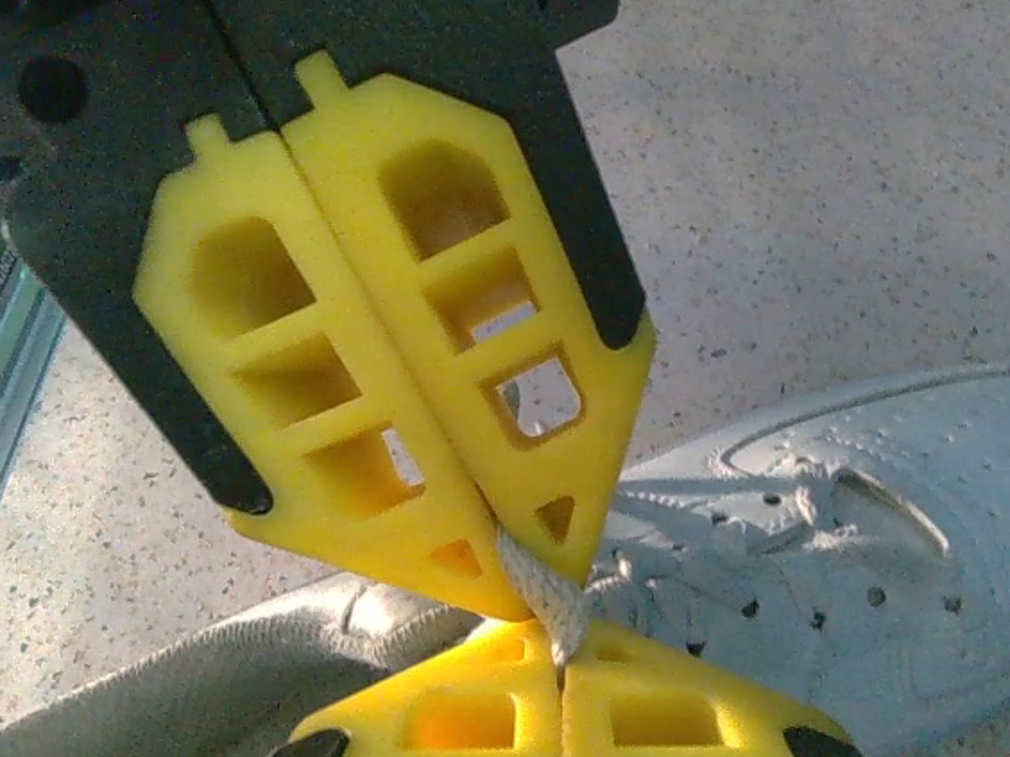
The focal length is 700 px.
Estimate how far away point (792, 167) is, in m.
0.30
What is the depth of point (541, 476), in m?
0.08
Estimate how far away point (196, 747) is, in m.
0.15
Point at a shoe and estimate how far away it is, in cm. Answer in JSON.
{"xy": [894, 548], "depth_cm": 13.6}
